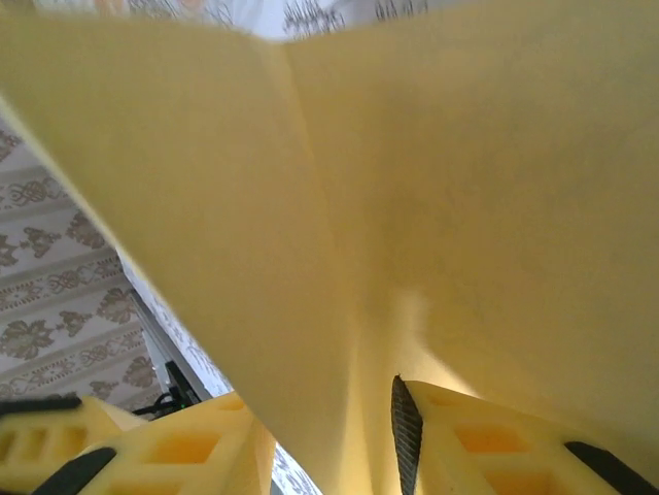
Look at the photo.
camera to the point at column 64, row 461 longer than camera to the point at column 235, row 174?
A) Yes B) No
A) Yes
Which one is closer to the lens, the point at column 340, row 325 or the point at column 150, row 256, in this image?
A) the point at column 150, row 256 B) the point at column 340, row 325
A) the point at column 150, row 256
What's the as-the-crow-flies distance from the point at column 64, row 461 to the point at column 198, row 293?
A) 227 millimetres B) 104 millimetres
B) 104 millimetres
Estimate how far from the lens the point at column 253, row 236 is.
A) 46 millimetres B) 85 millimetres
B) 85 millimetres
